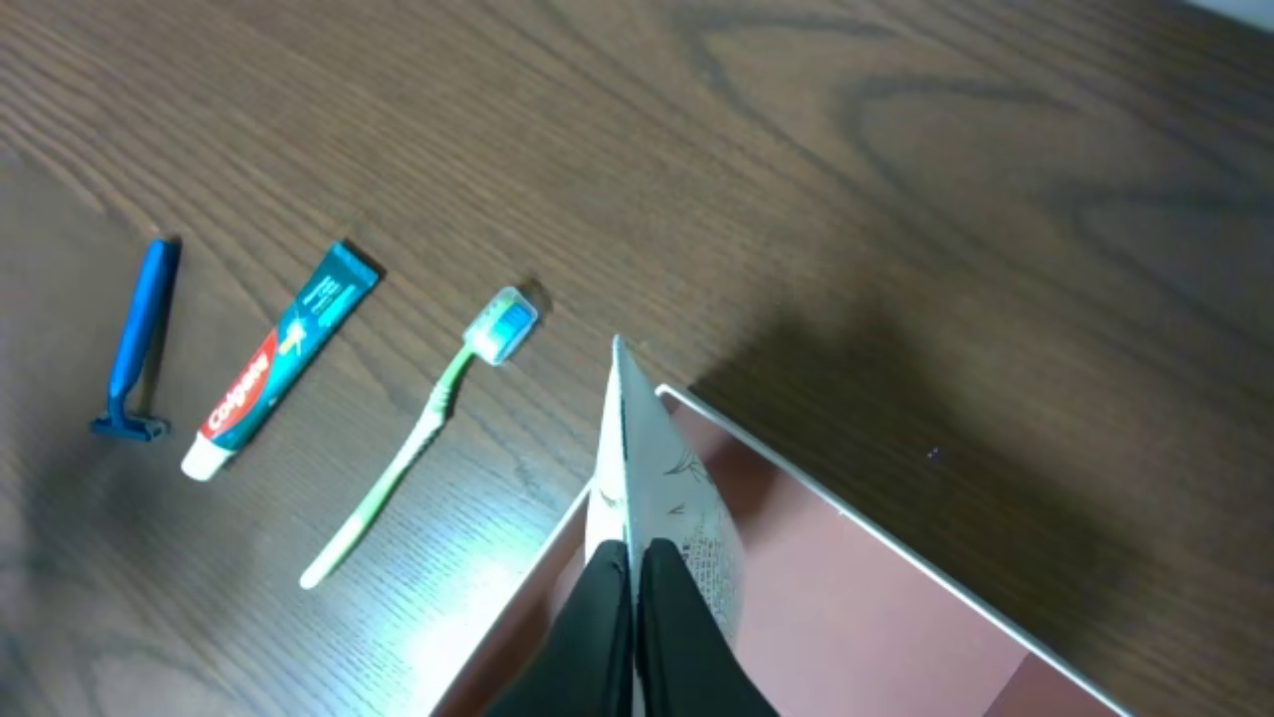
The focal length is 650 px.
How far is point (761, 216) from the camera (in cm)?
31.5
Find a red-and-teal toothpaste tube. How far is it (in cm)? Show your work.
Location: (343, 279)
Edge pixels: (188, 472), (359, 258)
Span in pixels = sqrt((359 - 188)^2 + (472 - 258)^2) = 274 px
Actual span: about 14.5 cm
Distance from the camera = focal length * actual span / span in pixels = 650 * 14.5 / 274 = 34.4 cm
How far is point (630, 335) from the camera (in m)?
0.32
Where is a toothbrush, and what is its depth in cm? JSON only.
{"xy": [498, 331], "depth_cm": 31.8}
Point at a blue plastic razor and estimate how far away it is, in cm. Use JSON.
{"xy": [152, 295], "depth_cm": 35.9}
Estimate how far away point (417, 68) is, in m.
0.35
